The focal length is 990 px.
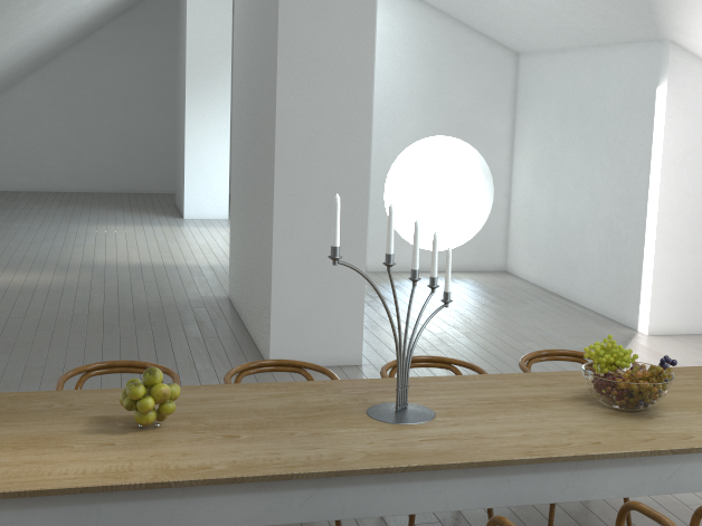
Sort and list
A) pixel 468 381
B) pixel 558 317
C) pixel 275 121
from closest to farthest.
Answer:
pixel 468 381 → pixel 275 121 → pixel 558 317

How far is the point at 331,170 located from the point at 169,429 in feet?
12.8

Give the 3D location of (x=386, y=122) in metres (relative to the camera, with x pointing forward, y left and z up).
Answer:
(11.36, -0.41, 1.62)

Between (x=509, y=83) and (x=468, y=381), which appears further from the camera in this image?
(x=509, y=83)

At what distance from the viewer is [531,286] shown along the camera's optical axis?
1103 cm

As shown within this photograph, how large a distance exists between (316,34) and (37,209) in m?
10.7

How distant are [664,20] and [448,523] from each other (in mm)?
5019

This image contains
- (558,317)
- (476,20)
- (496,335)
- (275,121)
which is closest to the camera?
(275,121)

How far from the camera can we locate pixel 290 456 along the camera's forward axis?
10.9 feet

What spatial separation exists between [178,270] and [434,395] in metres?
7.58

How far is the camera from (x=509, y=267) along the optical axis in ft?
39.1

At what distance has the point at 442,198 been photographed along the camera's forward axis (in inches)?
746

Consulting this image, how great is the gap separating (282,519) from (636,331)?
6392 millimetres

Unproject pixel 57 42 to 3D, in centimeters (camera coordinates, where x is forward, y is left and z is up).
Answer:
(1621, 475, 357)

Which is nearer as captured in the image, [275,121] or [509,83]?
[275,121]

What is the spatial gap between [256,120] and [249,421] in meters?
4.69

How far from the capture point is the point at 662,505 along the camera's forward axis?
16.4 ft

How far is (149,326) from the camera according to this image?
8532 mm

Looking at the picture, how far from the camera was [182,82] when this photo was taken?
16227 millimetres

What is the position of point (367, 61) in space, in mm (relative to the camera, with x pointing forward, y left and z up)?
(7145, -118, 1458)

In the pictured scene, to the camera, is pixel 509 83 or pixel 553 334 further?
pixel 509 83

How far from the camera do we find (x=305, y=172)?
7.17 m

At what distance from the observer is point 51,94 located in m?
19.0
